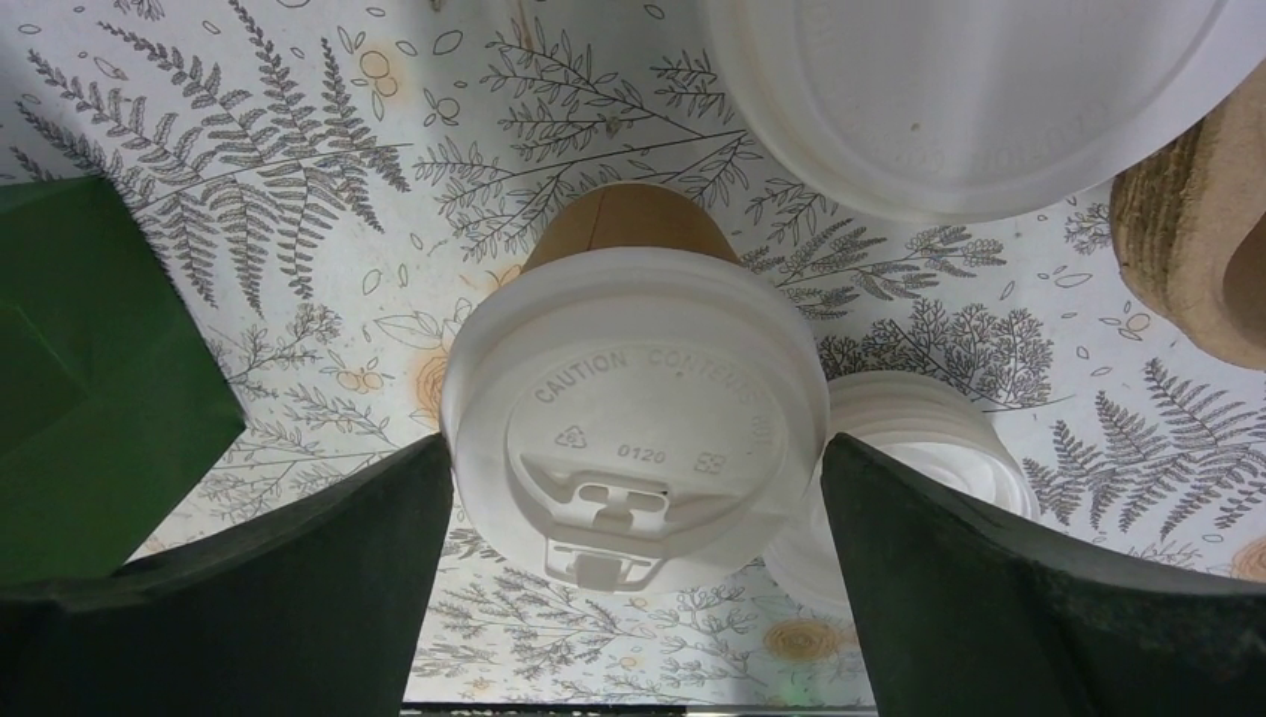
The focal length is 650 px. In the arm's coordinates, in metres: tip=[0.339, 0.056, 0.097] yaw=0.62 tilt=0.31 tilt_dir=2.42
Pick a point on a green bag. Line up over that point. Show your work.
Green bag: at (120, 411)
Where the gripper would land: (635, 445)
Gap right in the picture ≈ -0.179 m
Gap up in the picture ≈ -0.031 m, ignoring height (the point only appears above the landing spot because of the viewpoint)
Picture right, in the arm's axes = (cos(yaw), sin(yaw)) = (cos(0.62), sin(0.62)) = (0.814, 0.581)
Picture up, in the arm's axes = (-sin(yaw), cos(yaw)) = (-0.581, 0.814)
Move = gap right × picture right + gap up × picture up = -0.179 × (0.814, 0.581) + (-0.031) × (-0.581, 0.814) = (-0.128, -0.129) m
Target = tip + move = (0.339, 0.056) + (-0.128, -0.129) = (0.211, -0.073) m
Length of the move = √((-0.128)² + (-0.129)²) = 0.182 m
Lined up to begin with (within 0.02 m)? 0.182 ≥ 0.02, so no
